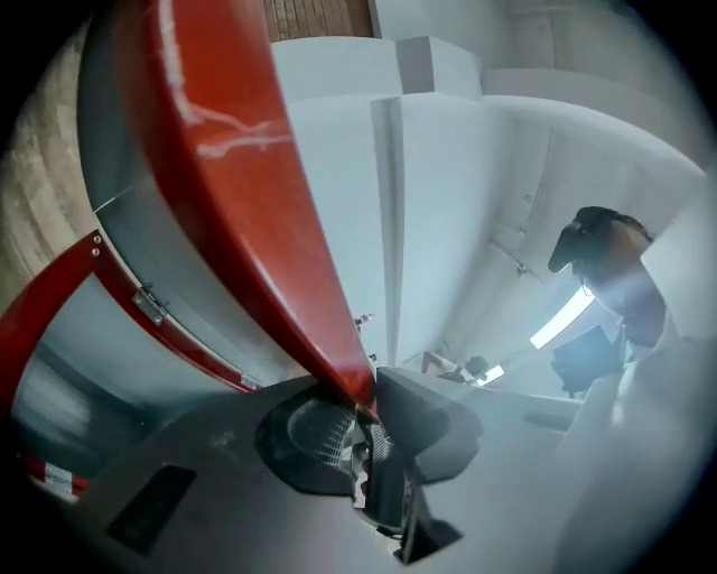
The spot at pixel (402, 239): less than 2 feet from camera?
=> No
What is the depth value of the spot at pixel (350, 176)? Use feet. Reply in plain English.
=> About 3.7 feet from the camera.
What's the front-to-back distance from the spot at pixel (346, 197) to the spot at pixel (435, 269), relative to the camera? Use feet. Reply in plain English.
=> The spot at pixel (435, 269) is 2.6 feet farther back.
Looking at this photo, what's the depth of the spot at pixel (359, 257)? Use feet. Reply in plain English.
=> I'd estimate 5.4 feet.
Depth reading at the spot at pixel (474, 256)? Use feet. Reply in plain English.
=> 7.2 feet from the camera.
